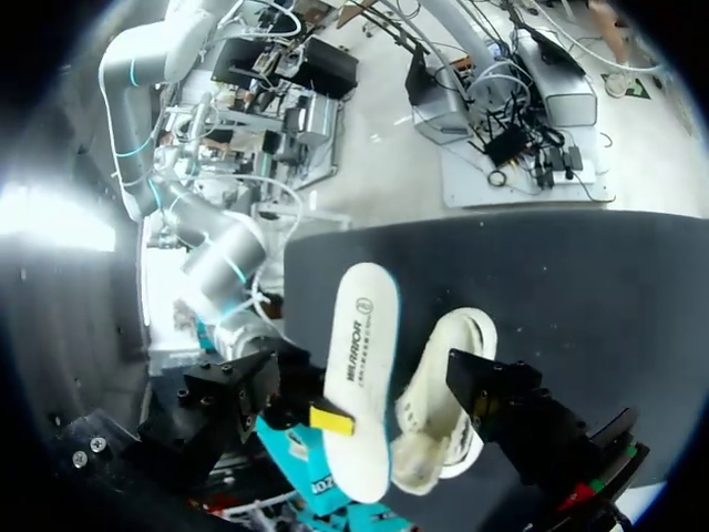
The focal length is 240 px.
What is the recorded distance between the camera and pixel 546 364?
193 millimetres

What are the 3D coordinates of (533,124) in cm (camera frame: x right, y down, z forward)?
(68.7, -58.8, 60.0)

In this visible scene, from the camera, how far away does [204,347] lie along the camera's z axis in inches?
61.87

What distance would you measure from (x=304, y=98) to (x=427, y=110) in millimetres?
1395

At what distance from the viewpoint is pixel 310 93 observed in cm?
155.7

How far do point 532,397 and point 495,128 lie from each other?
1063 mm

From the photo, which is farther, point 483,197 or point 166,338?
point 166,338

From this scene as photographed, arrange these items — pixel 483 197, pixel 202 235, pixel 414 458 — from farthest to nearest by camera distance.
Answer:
pixel 483 197
pixel 202 235
pixel 414 458

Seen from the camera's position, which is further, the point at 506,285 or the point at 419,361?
the point at 419,361

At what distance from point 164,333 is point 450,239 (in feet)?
17.464

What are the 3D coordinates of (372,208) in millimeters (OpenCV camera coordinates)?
(73, -396, 1432)

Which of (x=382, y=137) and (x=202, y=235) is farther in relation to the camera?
(x=382, y=137)

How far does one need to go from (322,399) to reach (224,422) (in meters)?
0.159

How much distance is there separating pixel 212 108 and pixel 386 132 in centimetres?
138.3

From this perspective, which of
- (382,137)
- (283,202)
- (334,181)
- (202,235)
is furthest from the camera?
(283,202)

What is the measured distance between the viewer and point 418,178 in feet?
3.852

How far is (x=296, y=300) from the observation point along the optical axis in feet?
2.119

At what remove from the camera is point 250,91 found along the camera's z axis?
1557mm

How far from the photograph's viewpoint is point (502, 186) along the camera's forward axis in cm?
77.3

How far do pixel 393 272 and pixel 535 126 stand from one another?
89.1cm

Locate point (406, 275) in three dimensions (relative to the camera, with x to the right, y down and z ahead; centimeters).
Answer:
(7.0, 0.5, 35.9)

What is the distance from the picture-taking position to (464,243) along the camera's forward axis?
0.285 m

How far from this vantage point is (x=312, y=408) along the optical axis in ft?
0.585
